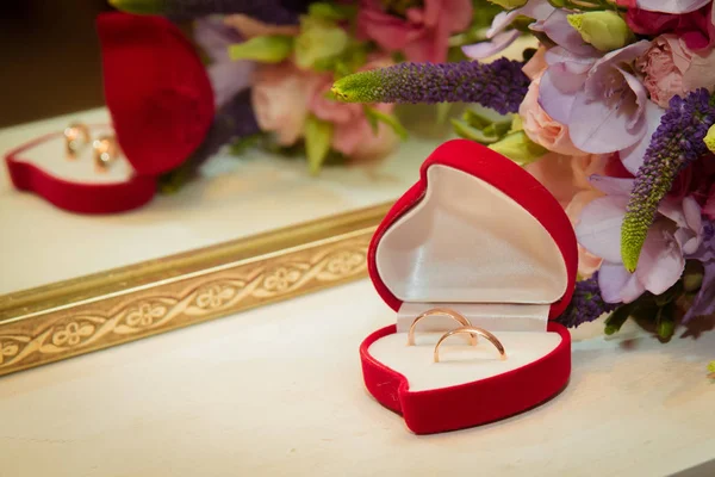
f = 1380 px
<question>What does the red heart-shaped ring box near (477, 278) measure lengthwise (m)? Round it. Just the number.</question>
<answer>0.08</answer>
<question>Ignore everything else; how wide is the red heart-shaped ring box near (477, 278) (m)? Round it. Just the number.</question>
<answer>0.05</answer>
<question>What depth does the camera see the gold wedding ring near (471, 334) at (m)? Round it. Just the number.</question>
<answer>0.37</answer>
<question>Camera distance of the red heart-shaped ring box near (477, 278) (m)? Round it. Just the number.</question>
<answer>0.38</answer>
